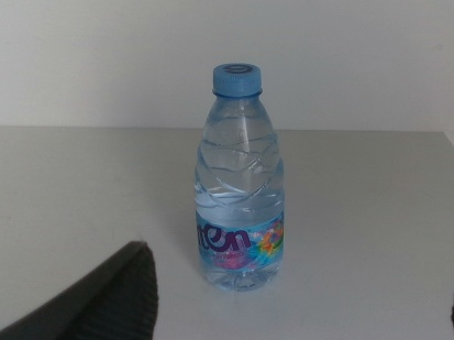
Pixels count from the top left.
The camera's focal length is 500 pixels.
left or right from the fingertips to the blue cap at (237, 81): left
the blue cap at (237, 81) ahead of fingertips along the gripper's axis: 8.4 inches
